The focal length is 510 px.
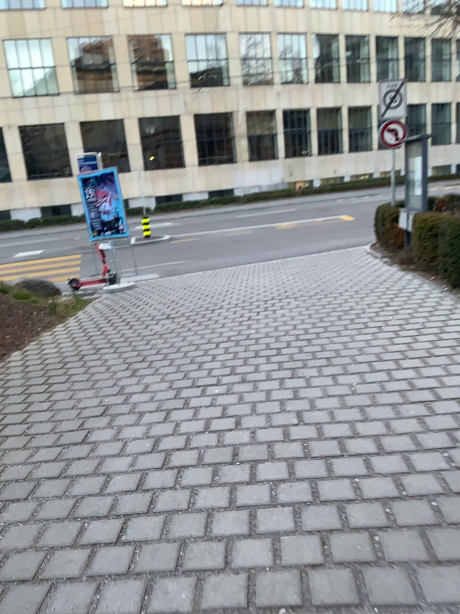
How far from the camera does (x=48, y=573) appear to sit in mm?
2113

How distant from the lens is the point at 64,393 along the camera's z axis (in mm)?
4230

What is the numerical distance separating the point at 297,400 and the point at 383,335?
1499mm

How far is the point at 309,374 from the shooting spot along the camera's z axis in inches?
158

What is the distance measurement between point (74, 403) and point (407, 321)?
3163 millimetres

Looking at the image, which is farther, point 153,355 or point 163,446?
point 153,355

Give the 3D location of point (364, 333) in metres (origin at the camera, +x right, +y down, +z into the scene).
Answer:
(1.28, 0.31, 4.81)

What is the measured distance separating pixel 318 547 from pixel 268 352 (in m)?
2.62

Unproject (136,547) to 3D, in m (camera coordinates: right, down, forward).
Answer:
(-0.40, 1.07, 2.20)

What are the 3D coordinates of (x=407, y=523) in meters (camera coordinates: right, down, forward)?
(0.76, 0.95, 2.17)

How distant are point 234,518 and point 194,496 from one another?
29cm

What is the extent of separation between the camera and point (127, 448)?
10.2 ft

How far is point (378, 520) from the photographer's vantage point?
220 centimetres

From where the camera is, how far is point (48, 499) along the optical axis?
266cm

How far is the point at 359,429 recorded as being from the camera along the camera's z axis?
3.01 meters

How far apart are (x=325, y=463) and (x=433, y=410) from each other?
88cm

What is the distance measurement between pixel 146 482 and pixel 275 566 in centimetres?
94

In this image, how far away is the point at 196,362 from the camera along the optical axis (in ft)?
15.1

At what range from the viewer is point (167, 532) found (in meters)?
2.27
